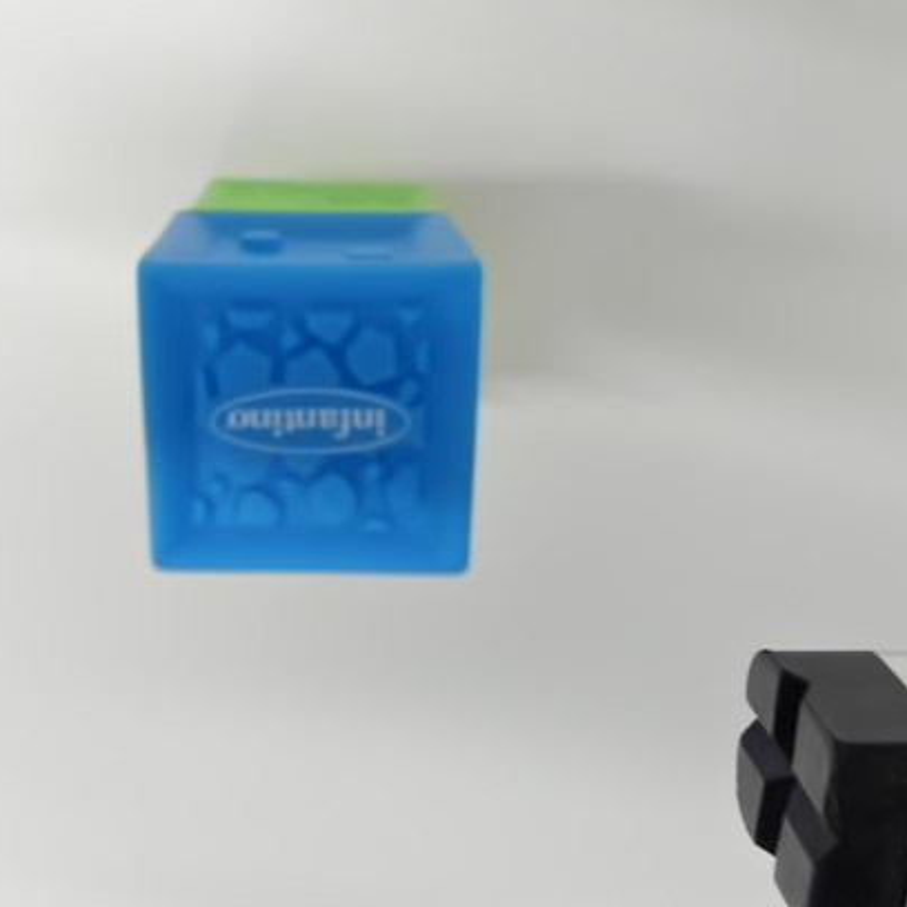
So how far away from us is the small blue plastic cube in this picture?
[a] 0.096 m
[b] 0.177 m
[c] 0.052 m
[b]
Is the small blue plastic cube small enough across to fit a 0.037 m opening?
[a] No
[b] Yes
[a]
